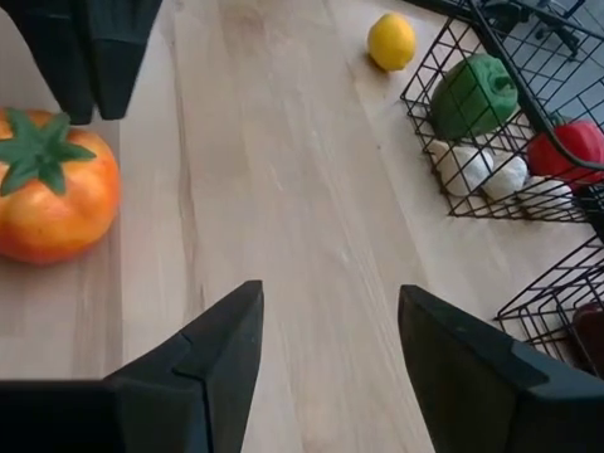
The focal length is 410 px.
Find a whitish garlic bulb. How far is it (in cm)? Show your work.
Pixel: (505, 183)
Opposite edges: (499, 199), (514, 155)
Apparent size = sqrt((514 - 499)**2 + (199 - 155)**2) = 46 px
True size ~ 4.5 cm
Depth = focal length * true size / apparent size = 410 * 4.5 / 46 = 40.1 cm
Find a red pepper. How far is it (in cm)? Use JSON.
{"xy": [580, 136], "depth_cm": 44.8}
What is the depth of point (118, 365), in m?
0.215
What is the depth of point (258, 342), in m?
0.097
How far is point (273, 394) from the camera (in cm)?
24.0
